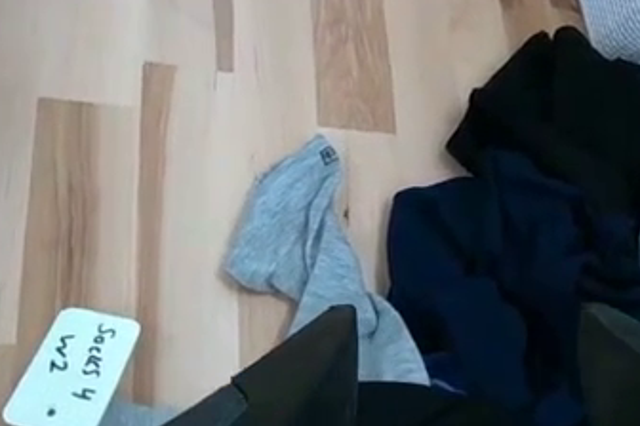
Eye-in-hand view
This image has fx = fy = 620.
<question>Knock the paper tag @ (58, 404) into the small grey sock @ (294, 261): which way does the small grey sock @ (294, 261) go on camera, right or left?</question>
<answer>Right.</answer>
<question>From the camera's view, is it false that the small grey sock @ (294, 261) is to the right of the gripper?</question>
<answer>Yes.</answer>
